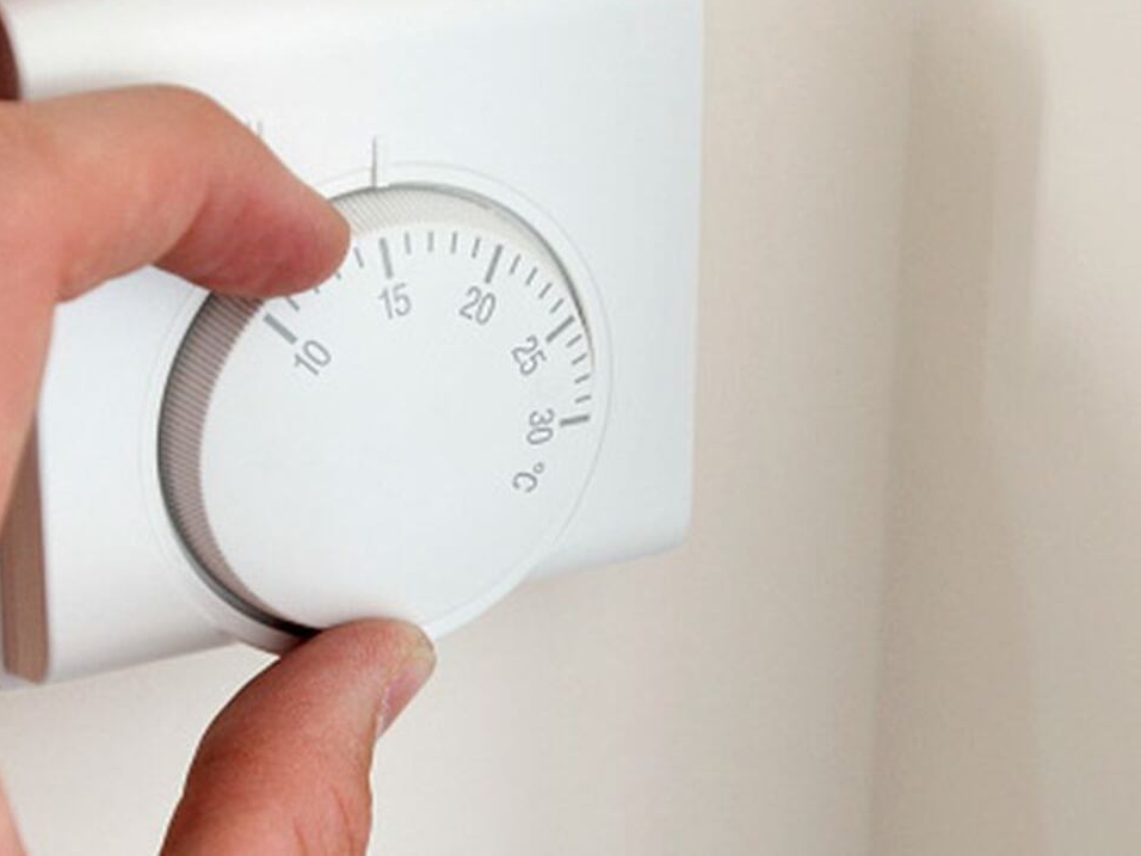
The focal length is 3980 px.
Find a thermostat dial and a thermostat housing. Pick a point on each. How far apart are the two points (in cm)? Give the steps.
Thermostat dial: at (386, 423), depth ~ 43.1 cm
Thermostat housing: at (443, 188), depth ~ 43.2 cm
Difference across the image ~ 2.6 cm
Depth difference = 43.2 - 43.1 = 0.1 cm
Total distance = sqrt(difference across the image**2 + depth difference**2) = sqrt(2.6**2 + 0.1**2) = 2.6 cm
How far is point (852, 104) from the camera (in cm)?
48.1
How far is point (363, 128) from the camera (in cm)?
42.4
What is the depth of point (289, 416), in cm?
42.6
